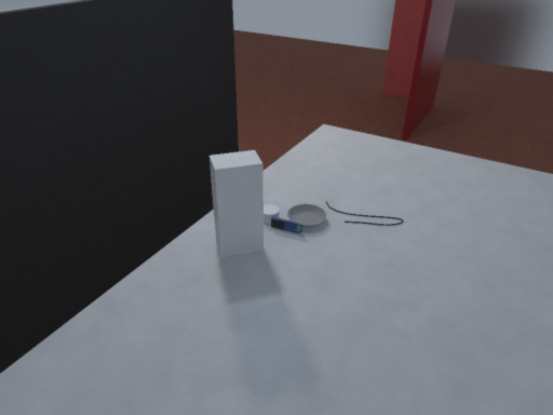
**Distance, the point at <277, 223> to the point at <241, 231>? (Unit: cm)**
11.3cm.

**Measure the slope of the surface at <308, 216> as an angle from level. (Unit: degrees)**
2°.

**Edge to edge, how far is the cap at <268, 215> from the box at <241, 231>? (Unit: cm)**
4.3cm.

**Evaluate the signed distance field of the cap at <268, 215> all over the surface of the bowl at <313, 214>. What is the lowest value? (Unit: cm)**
1.6cm.

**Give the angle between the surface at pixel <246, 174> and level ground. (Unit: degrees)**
90°.

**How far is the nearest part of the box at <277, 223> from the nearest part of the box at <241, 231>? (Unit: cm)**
3.8cm.

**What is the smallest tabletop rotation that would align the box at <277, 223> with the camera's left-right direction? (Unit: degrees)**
23°.

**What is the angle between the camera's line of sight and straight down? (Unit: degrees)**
57°.

